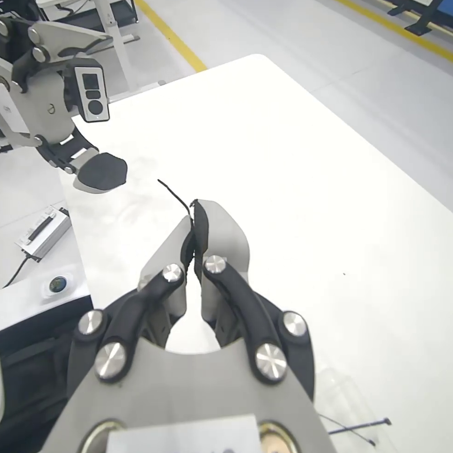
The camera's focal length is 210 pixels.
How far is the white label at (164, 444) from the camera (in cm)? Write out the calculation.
Real size: about 3.2 cm
Endpoints: (107, 444), (260, 444)
Size in the image = 260 - 107 = 153 px
Distance from the camera = focal length * real size / size in the image = 210 * 3.2 / 153 = 4.4 cm
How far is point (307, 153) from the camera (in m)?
0.411
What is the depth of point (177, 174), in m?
0.409
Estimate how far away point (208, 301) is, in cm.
8.8
